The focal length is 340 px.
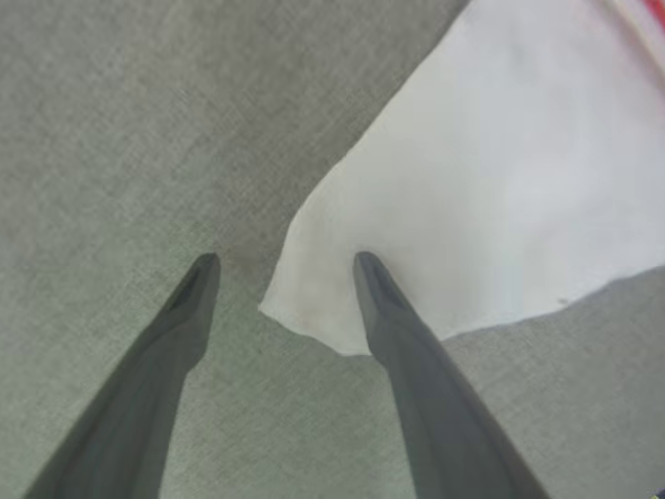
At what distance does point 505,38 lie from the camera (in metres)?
0.095

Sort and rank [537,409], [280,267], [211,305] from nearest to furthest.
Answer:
[211,305] < [280,267] < [537,409]

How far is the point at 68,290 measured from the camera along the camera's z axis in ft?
0.368

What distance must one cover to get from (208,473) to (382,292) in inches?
4.46

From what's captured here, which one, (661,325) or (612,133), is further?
(661,325)

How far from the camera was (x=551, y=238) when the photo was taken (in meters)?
0.116

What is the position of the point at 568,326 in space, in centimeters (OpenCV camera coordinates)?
(8.3, 2.7, 12.7)

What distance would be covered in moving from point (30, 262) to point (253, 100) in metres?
0.098

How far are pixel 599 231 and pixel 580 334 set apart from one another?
0.038 m

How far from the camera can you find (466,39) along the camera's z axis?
0.095 metres

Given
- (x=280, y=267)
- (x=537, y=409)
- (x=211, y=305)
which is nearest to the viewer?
(x=211, y=305)

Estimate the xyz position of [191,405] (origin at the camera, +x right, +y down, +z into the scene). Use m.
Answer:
(-0.054, 0.060, 0.126)

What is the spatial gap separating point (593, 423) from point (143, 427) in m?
0.169

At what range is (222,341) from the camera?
4.68 inches

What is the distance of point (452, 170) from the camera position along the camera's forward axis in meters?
0.107

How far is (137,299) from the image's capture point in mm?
114

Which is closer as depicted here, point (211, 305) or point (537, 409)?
point (211, 305)

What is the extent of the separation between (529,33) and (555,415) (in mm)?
137

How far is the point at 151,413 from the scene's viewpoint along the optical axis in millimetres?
62

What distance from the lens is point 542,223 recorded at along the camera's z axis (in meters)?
0.114

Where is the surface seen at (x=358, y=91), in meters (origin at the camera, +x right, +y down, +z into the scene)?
(0.007, -0.046, 0.099)

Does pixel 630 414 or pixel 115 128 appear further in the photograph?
pixel 630 414

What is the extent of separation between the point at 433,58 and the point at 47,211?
0.133m
